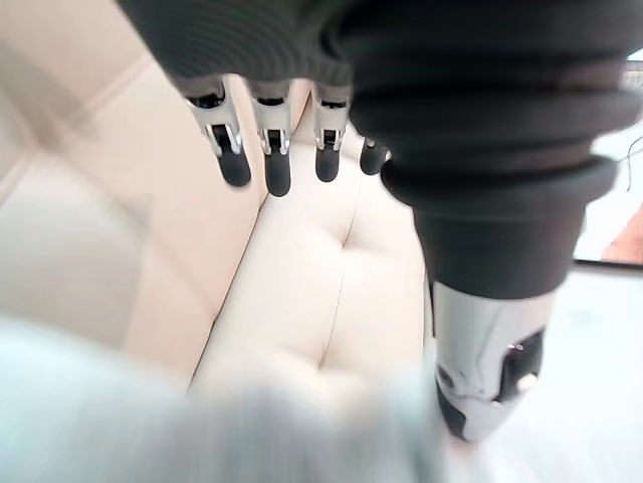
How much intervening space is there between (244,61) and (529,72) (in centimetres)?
5.2

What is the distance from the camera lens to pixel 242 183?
6.55 inches

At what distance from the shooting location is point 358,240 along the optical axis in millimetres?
651

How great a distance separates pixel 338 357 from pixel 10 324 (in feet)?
1.354

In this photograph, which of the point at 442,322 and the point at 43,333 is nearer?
the point at 442,322

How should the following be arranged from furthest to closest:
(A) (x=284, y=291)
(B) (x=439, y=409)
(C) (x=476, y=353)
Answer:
(A) (x=284, y=291), (B) (x=439, y=409), (C) (x=476, y=353)

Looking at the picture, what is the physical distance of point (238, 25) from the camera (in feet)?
0.185

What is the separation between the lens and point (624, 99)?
0.149 feet

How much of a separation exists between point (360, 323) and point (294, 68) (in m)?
0.524

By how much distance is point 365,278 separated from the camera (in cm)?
60.9

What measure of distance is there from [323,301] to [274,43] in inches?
19.67

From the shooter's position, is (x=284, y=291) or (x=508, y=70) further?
(x=284, y=291)

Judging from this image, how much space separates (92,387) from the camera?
0.491 feet

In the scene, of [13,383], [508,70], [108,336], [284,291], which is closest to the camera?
[508,70]

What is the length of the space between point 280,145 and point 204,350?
1.137ft

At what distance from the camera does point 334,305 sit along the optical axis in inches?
21.51

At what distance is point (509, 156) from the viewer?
0.048 meters

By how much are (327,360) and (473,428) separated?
0.430 m

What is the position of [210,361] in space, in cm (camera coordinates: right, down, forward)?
(-15.8, 14.9, 40.8)

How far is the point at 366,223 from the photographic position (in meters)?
0.686

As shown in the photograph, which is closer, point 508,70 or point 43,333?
point 508,70

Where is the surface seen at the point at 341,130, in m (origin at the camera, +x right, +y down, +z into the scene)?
(0.007, -0.066, 0.165)

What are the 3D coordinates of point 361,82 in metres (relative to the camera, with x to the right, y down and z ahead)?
(0.006, -0.030, 0.053)
